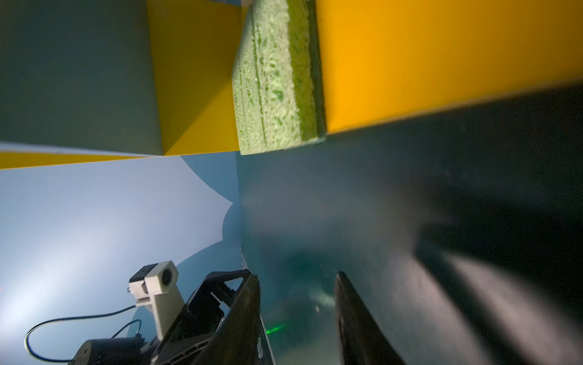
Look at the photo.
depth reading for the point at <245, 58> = 0.201 meters
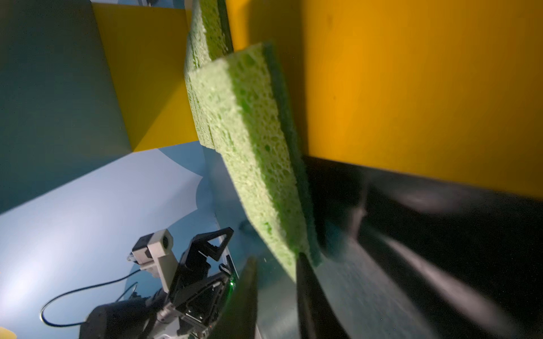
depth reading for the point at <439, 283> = 0.061 meters
